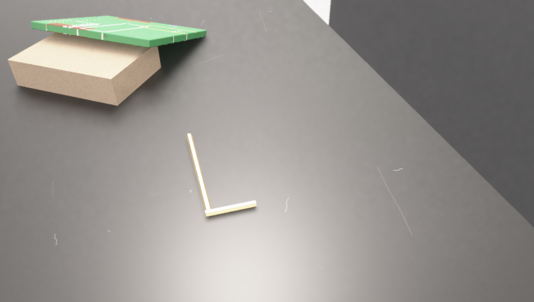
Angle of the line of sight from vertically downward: 52°
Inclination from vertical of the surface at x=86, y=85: 0°
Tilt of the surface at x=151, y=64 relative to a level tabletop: 90°
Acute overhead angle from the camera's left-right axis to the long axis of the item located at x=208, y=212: 74°
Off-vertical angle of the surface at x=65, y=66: 90°
